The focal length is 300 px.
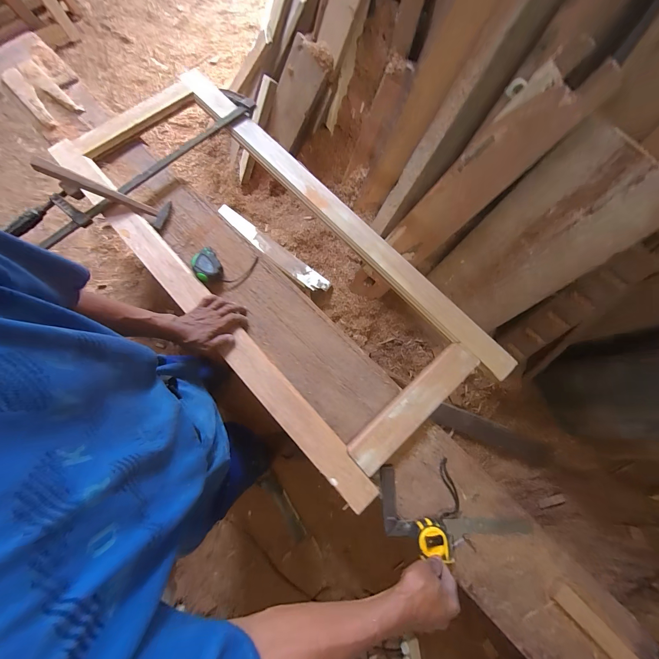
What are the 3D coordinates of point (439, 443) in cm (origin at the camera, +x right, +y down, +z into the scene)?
(24.0, 25.0, 64.8)

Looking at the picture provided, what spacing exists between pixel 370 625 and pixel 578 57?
104.3 cm

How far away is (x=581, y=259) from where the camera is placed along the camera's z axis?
2.377ft

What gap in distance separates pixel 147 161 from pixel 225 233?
1.022 ft

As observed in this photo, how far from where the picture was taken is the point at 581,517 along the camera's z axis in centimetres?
113.5

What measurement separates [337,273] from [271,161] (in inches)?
20.55

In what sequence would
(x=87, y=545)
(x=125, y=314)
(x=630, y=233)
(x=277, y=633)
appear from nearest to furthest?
(x=87, y=545), (x=277, y=633), (x=125, y=314), (x=630, y=233)

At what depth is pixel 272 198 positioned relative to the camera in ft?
4.49

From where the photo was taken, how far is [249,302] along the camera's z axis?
0.72 metres

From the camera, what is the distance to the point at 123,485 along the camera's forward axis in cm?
27.3

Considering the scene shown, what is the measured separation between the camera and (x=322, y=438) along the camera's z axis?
2.020 feet

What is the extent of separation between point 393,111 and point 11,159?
1.87 meters

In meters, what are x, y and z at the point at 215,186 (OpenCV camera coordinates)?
(-0.560, -0.701, 1.453)

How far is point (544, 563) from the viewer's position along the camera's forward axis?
59.4cm

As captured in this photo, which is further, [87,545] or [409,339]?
[409,339]

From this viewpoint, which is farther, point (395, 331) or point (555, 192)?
point (395, 331)

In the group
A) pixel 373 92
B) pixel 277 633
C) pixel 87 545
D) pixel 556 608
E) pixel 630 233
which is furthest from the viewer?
pixel 373 92

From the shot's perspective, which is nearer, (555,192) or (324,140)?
(555,192)

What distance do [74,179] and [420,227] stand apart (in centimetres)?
88.8

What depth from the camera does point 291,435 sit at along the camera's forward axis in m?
0.61

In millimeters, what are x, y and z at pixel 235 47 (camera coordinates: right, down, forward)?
(-485, -1458, 1537)

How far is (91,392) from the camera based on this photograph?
0.29m

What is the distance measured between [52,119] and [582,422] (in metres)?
1.86
